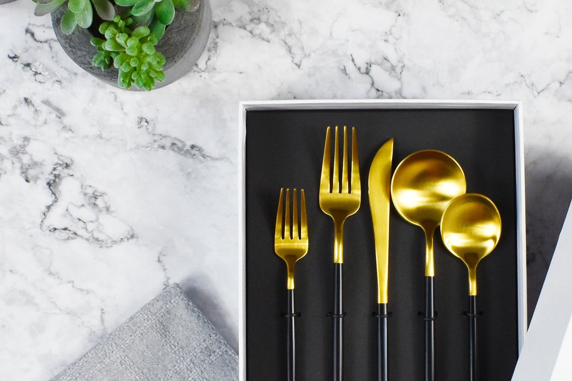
the black foam insert at pixel (267, 301) depth (cm): 65.1
the gray concrete pot at pixel (173, 38) depth (cm): 63.2
the butter knife at pixel (383, 286) depth (cm): 64.6
